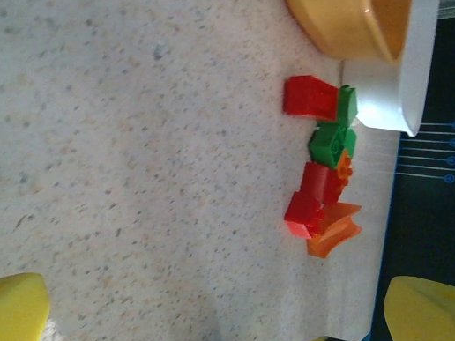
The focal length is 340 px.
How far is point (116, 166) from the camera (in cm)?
16.5
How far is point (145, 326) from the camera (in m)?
0.191
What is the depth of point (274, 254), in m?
0.305
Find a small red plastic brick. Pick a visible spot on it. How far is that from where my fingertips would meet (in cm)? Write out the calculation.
Where the fingertips would meet: at (215, 292), depth ≈ 9.3 cm
Small red plastic brick: at (311, 97), depth ≈ 27.7 cm
Ahead = object depth - fingertip depth = 27.7 - 9.3 = 18.4 cm
Right of the fingertips ≈ 8.0 cm
Down from the fingertips ≈ -9.0 cm
Distance = √(ahead² + right² + down²) = √(18.4² + 8.0² + (-9.0)²) = 22.0 cm
